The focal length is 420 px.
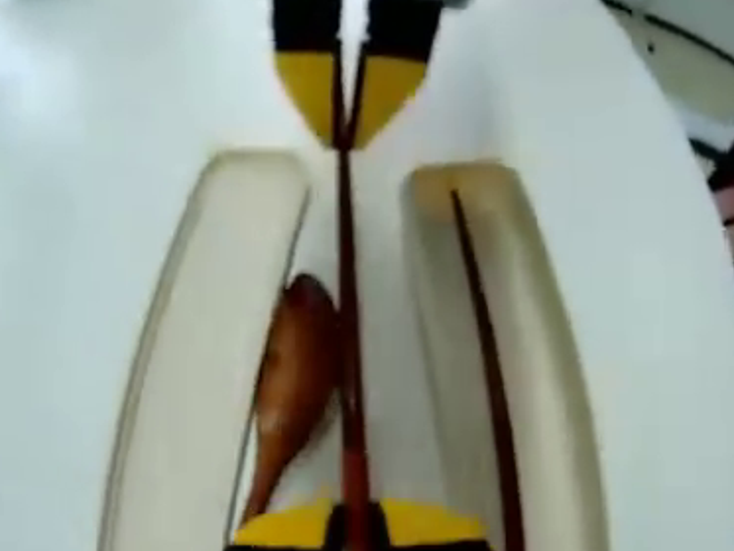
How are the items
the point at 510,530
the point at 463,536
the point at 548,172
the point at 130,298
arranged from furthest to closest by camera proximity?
the point at 548,172 → the point at 130,298 → the point at 510,530 → the point at 463,536

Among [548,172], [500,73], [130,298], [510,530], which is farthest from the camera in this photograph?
[500,73]

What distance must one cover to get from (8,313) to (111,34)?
25.8cm

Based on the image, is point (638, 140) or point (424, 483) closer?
point (424, 483)

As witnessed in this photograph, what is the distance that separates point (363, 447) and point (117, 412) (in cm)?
10.1

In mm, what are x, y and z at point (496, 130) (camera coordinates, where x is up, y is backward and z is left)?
(76, -199, -67)

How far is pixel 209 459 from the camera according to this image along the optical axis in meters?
0.135

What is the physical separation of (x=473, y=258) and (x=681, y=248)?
0.405 ft

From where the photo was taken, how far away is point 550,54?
0.234 m

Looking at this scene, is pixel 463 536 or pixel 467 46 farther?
pixel 467 46

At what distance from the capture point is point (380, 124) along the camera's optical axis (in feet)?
0.474

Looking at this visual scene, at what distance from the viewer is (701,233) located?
177 mm

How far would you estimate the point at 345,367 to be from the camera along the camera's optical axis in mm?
130

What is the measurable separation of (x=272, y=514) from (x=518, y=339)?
0.111 meters

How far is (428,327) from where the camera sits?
0.156 m

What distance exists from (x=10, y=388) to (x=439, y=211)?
0.747 ft

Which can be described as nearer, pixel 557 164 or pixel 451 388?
pixel 451 388

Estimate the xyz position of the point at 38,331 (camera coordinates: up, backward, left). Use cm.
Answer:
(-2.3, -15.5, 16.3)

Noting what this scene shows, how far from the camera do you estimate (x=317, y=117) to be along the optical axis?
0.141 metres

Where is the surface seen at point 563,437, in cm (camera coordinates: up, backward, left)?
(-6.1, -13.7, -7.7)

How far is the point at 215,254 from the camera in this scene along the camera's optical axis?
16.9 cm

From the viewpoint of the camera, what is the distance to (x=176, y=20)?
259mm

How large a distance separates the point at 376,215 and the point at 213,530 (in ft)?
0.472
